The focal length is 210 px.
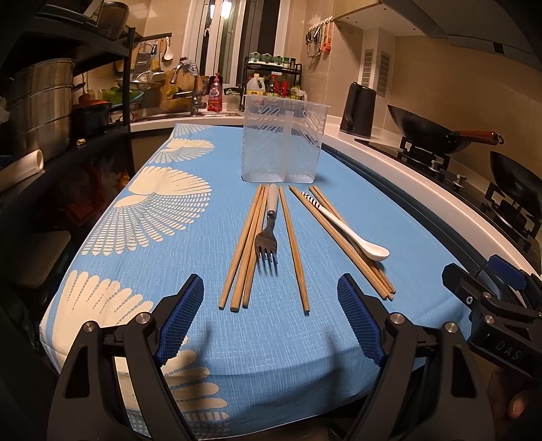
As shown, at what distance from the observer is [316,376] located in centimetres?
11.0

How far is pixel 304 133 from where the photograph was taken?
34.4 centimetres

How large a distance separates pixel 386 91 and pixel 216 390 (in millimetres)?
1396

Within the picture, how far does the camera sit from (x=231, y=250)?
0.693 ft

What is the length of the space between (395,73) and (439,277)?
1.25m

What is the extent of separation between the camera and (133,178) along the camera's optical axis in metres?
0.33

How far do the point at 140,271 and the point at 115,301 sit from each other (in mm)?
41

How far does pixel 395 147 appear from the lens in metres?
0.79

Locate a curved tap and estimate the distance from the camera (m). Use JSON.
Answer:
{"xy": [174, 76], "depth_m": 0.879}

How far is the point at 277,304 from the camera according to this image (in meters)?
0.16

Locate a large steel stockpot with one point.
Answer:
(42, 102)

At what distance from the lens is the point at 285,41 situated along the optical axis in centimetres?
115.9

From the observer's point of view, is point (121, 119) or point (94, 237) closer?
point (94, 237)

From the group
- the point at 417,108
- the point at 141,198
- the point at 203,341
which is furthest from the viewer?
the point at 417,108

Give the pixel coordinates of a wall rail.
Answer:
(320, 23)

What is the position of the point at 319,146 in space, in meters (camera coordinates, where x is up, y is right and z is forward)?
(0.139, 0.090, 0.367)

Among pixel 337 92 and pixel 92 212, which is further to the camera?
pixel 337 92

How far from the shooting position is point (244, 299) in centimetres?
15.9

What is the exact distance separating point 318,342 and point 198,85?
1456mm

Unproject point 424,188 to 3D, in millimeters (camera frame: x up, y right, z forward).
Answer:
(64, 307, 332)
